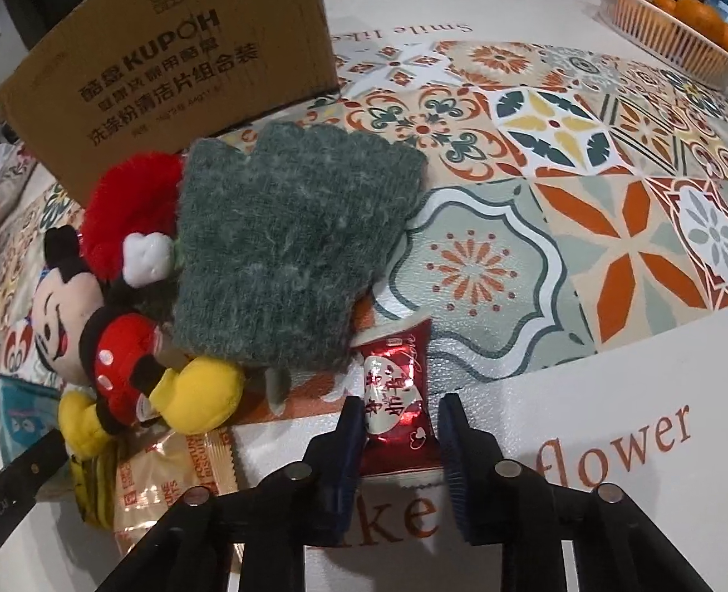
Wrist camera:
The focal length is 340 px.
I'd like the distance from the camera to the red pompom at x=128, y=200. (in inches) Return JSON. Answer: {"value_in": 5.2}
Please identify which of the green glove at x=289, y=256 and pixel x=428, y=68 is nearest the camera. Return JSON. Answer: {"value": "green glove at x=289, y=256"}
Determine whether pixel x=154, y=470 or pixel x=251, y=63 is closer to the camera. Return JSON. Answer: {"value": "pixel x=154, y=470"}
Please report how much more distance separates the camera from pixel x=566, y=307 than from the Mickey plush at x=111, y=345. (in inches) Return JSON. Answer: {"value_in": 0.9}
